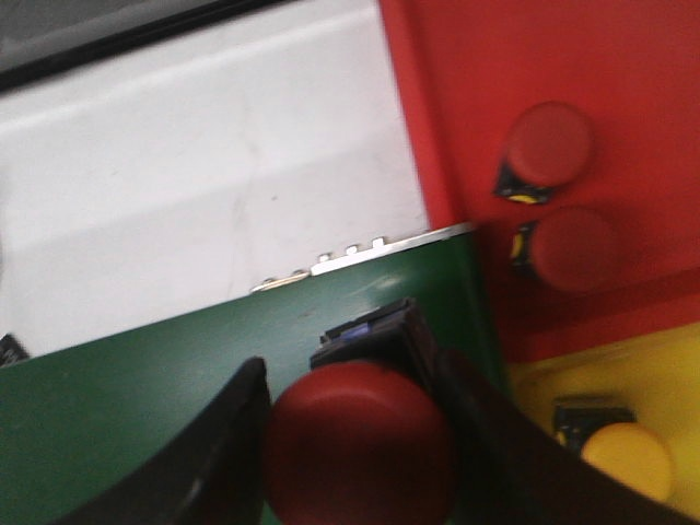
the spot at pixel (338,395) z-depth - 9 centimetres
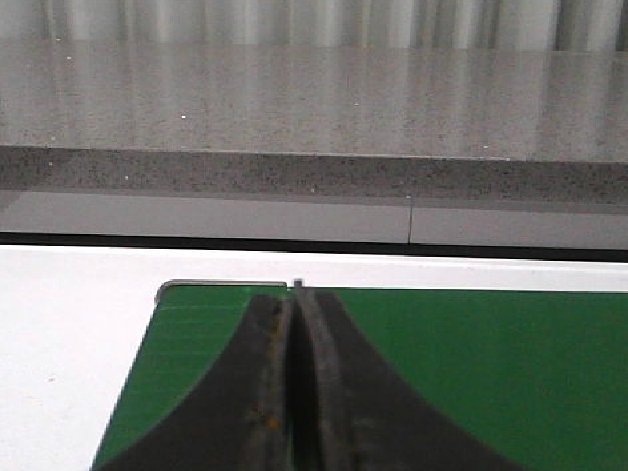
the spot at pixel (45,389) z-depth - 42 centimetres
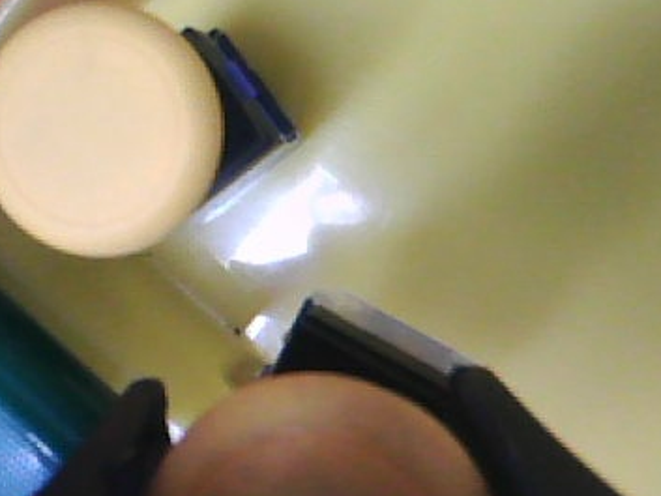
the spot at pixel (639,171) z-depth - 20 centimetres
